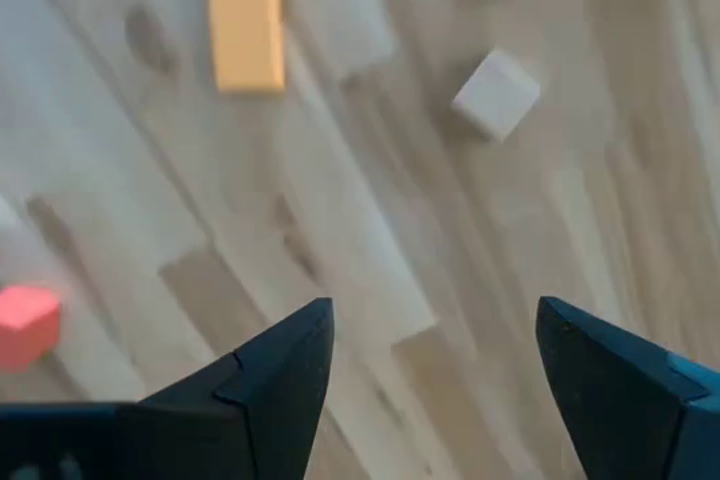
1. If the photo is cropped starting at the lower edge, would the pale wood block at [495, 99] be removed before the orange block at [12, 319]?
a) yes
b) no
b)
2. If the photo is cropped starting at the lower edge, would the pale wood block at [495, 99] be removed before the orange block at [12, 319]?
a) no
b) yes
a)
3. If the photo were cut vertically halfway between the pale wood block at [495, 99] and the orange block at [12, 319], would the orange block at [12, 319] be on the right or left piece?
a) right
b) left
b)
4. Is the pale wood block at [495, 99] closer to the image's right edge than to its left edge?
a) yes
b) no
a)
